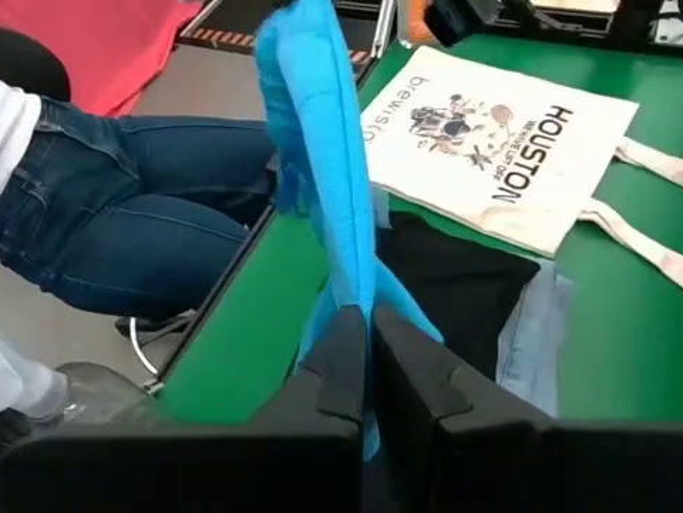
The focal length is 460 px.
How far apart are the point at (604, 261) and the point at (629, 46) in real space, point to point?
406 millimeters
Camera-to-point at (382, 130) range?
699 millimeters
What distance separates the point at (436, 123) from the camera?
695 millimeters
Depth of the point at (384, 133) from the viewer?
694 millimeters
Not the pixel distance, the real one: how far is the point at (382, 130) from the point at (406, 361)?
658 millimeters
Between the point at (629, 46) and the point at (406, 361), which is further from where the shot was taken?
the point at (629, 46)
